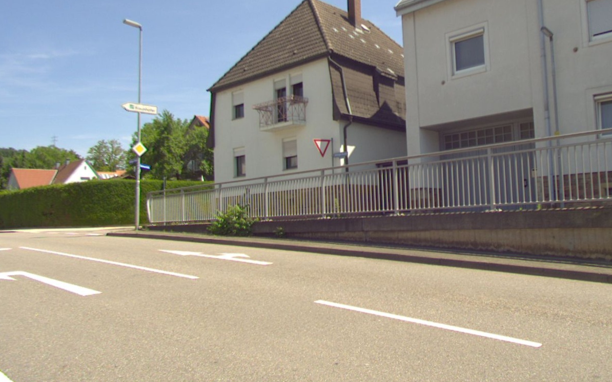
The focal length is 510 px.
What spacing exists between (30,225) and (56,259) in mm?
26471

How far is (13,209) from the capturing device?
126 feet

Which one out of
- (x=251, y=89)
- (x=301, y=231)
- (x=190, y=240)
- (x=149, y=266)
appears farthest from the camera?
(x=251, y=89)

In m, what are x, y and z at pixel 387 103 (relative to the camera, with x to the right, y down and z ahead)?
(3.83, -3.98, 23.39)

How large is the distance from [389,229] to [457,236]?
174 centimetres

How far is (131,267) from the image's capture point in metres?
10.8

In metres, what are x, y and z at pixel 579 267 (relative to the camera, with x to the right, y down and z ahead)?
(4.33, 1.18, 7.65)

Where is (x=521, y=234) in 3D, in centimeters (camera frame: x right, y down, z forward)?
(406, 81, 926)

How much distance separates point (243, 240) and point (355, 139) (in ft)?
28.7

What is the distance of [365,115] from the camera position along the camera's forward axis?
71.9 ft

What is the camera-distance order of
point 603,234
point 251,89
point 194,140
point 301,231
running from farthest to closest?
point 194,140
point 251,89
point 301,231
point 603,234

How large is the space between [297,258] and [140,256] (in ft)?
13.5

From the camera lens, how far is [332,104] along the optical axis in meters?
21.1

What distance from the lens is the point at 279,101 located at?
24477 mm

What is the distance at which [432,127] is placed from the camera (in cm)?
1821

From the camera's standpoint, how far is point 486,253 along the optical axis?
9.80 metres

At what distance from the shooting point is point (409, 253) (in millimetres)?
10172

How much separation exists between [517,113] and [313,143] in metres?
8.09

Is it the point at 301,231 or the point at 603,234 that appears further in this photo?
the point at 301,231

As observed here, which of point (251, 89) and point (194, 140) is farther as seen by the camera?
point (194, 140)

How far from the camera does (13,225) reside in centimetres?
3844

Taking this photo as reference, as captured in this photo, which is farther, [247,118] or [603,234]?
[247,118]

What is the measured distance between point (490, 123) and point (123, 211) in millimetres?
25153
